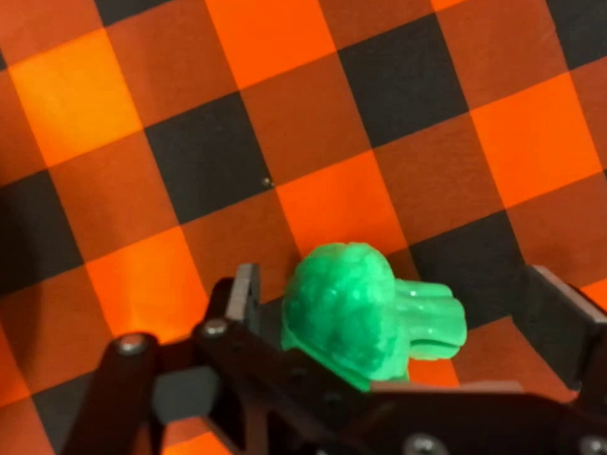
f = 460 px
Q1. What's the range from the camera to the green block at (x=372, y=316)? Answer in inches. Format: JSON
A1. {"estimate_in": 5.6}

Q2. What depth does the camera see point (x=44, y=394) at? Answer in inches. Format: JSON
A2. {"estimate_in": 7.3}

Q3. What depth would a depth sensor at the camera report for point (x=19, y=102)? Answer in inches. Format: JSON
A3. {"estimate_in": 7.1}

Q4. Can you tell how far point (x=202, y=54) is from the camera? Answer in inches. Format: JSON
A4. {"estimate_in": 7.0}

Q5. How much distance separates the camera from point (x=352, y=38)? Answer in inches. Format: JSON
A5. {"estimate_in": 7.0}

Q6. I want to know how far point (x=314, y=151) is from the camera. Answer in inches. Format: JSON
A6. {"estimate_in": 7.1}

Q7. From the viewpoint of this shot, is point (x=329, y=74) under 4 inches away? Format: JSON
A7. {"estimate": false}

